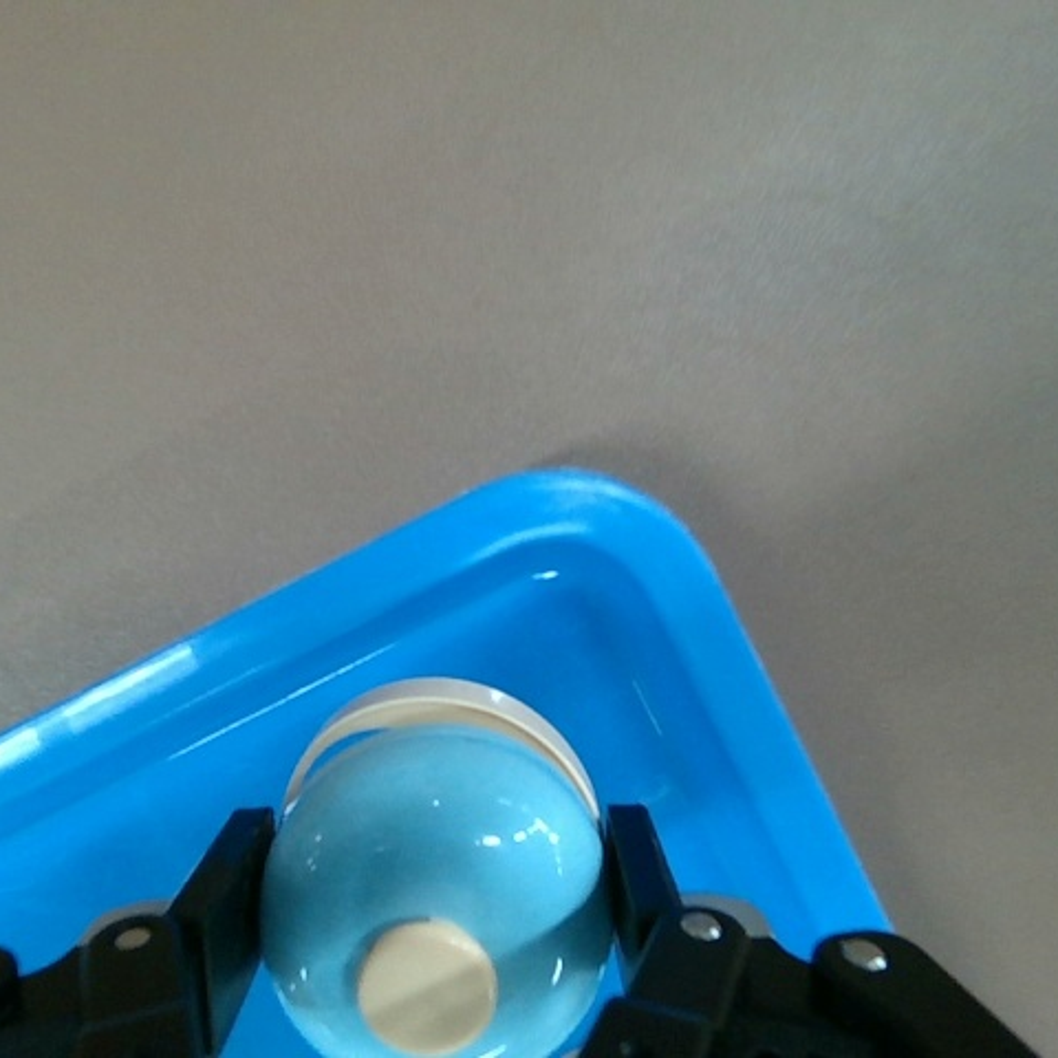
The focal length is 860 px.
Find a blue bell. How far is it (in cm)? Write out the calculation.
Position in the image: (437, 860)
Endpoints: (267, 868), (605, 868)
Size in pixels = 605 − 267 = 338 px
True size ≈ 5.2 cm
Depth = focal length × true size / size in pixels = 860 × 5.2 / 338 = 13.2 cm
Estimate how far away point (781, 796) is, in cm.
18.1
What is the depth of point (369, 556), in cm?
17.6
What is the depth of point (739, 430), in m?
0.207
